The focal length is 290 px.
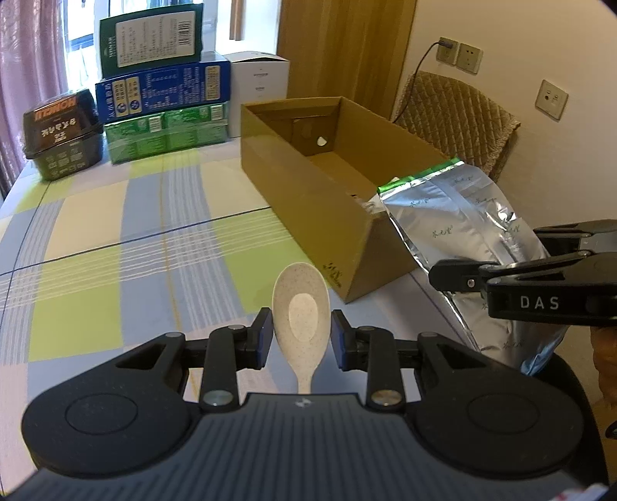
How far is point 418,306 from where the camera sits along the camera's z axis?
33.4 cm

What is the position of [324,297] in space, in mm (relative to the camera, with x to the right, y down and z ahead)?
(12, 28, 156)

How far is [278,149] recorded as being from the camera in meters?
0.35

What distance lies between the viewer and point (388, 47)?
0.78 m

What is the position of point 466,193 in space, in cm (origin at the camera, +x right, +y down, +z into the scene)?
(11.4, -3.7, 17.7)

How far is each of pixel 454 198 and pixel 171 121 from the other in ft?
1.74

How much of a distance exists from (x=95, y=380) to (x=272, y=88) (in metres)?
0.63

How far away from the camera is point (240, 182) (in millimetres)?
484

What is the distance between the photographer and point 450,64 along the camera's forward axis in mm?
689

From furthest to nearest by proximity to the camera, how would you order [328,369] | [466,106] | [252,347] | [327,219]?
[466,106] → [327,219] → [328,369] → [252,347]

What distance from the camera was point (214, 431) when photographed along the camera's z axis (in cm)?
4.9

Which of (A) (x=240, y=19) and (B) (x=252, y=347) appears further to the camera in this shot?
(A) (x=240, y=19)

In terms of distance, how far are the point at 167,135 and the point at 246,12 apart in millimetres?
648

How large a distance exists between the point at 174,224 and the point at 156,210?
49 millimetres

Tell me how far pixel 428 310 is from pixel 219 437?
334 millimetres

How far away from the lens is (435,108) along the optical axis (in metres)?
0.76

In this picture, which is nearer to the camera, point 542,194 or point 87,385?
point 87,385

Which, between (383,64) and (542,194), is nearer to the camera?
(542,194)

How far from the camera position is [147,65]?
0.40 meters

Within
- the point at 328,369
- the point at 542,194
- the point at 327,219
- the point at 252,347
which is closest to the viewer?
the point at 252,347

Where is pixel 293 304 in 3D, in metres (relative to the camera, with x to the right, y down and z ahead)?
(-0.005, 0.032, 0.157)

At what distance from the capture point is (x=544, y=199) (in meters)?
0.58

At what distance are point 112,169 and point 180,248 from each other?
0.992 feet
